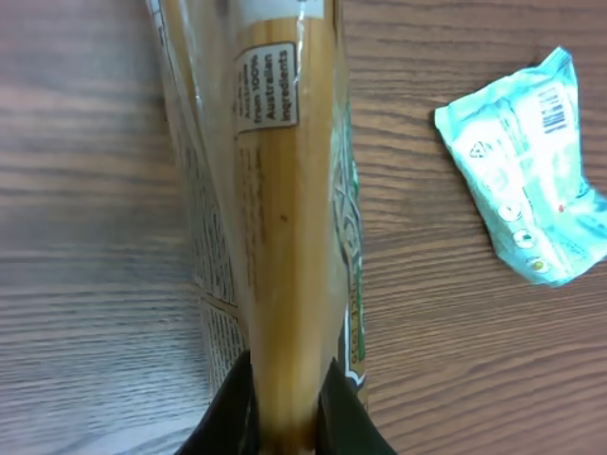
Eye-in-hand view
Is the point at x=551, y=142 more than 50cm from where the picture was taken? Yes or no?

No

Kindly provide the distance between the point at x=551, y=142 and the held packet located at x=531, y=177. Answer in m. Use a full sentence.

The segment joining the point at x=551, y=142 and the held packet located at x=531, y=177 has a length of 0.023m.

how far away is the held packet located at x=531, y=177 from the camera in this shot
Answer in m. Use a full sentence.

The camera sees the held packet located at x=531, y=177 at a depth of 0.241m.

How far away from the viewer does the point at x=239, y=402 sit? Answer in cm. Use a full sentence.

Seen from the camera, the point at x=239, y=402 lies at a depth of 6.9cm.

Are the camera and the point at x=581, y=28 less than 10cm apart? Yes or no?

No

